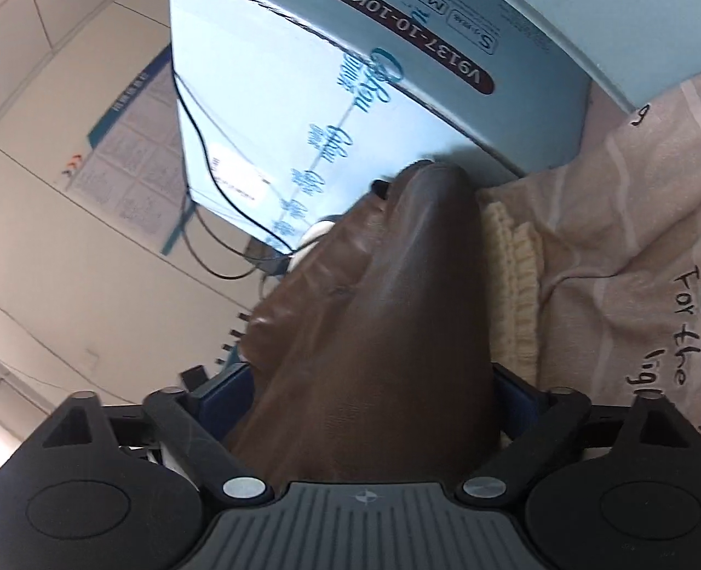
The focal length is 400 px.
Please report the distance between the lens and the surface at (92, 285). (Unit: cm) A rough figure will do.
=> approx. 176 centimeters
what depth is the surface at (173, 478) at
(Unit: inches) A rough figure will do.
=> approx. 2 inches
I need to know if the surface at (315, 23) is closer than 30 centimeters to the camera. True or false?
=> true
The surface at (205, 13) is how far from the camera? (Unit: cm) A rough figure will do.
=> approx. 19 centimeters
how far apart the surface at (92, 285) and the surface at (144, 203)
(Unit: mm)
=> approx. 498 millimeters
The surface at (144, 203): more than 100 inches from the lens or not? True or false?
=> false
